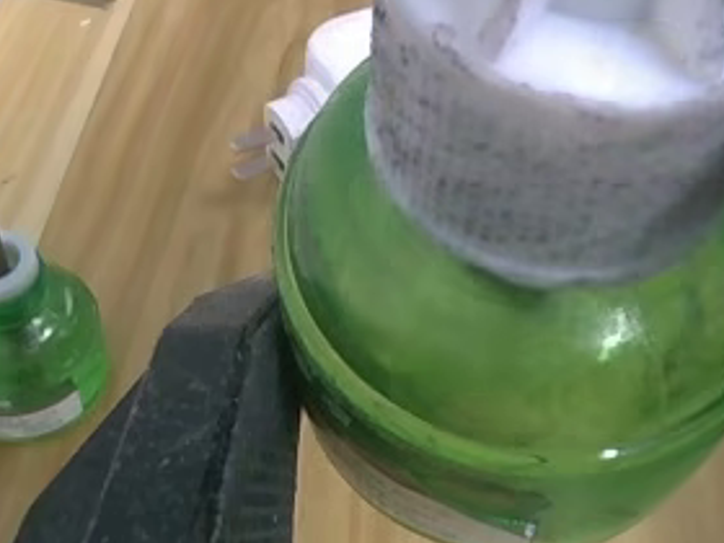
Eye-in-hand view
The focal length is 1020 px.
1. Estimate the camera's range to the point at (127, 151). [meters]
0.355 meters.
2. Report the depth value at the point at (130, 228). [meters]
0.331 meters.
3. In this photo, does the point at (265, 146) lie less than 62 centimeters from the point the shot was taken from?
Yes.
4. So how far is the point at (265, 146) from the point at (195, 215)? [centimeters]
3.5 centimeters.
